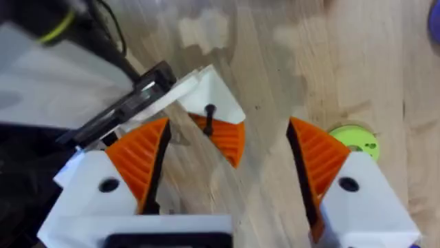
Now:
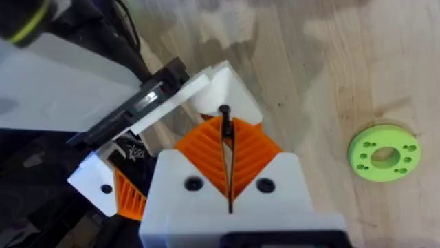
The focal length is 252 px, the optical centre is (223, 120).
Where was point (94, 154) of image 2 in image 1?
[82, 152]
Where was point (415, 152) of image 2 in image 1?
[375, 149]
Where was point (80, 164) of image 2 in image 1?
[67, 163]
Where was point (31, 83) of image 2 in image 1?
[37, 78]
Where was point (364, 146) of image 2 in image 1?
hidden
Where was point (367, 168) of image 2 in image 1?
hidden
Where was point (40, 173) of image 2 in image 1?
[0, 183]
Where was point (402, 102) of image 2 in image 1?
[364, 105]
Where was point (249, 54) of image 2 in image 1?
[228, 60]
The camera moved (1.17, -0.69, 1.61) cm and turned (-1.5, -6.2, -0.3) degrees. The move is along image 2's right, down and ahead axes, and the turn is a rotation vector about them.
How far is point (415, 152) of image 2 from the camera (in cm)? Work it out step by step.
In image 1: (375, 149)
Lens distortion: small
Corrected for the turn = (375, 149) rotated by (1.5, 6.2, 0.3) degrees = (414, 145)
Parallax in y = 145 - 152 = -7 px, too small to triangulate
Depth ~ 34.7 cm
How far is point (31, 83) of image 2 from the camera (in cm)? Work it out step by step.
In image 1: (37, 78)
Lens distortion: small
Corrected for the turn = (37, 78) rotated by (1.5, 6.2, 0.3) degrees = (76, 73)
Parallax in x = 76 - 31 = 45 px
Pixels from centre = 76 - 223 = -147 px
Depth = (focal length * move right - pixels from centre * move ahead) / parallax = (252 * 1.17 - (-147) * 1.61) / 45 = (294.84 - (-236.67)) / 45 = 531.51 / 45 = 11.8 cm
